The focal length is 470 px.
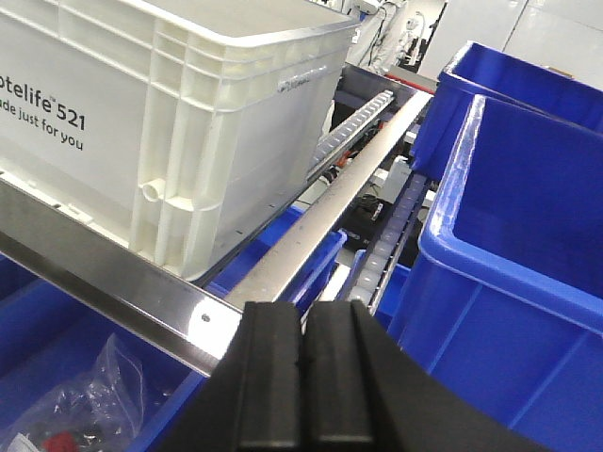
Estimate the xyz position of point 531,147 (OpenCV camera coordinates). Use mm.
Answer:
(335, -96, 673)

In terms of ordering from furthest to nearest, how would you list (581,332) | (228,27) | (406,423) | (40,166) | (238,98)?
(228,27) > (40,166) > (238,98) > (581,332) > (406,423)

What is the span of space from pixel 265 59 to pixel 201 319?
203mm

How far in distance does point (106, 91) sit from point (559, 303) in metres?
0.352

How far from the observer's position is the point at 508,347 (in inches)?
10.93

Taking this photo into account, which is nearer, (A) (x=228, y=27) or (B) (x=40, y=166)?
(B) (x=40, y=166)

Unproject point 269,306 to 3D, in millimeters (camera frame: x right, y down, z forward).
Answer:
(-7, 22, 106)

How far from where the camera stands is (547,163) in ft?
2.205

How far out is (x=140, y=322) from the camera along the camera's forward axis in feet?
1.195

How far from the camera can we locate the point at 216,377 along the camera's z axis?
84 mm

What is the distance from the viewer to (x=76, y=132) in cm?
41.1

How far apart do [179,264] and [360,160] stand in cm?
35.4

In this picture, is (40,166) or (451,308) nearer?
(451,308)

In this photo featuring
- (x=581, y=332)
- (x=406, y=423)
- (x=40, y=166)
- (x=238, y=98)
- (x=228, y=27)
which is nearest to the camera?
(x=406, y=423)

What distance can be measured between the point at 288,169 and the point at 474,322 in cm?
32.8

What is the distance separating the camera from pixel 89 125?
400 millimetres

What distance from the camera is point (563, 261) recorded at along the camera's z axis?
26.03 inches

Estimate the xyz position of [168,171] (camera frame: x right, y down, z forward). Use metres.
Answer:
(-0.103, -0.032, 0.361)

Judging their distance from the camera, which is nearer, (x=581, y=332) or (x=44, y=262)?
(x=581, y=332)

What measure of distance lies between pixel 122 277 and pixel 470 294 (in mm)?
253

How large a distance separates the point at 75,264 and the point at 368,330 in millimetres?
331

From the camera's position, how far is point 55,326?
2.758ft

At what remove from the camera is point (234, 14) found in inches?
22.97
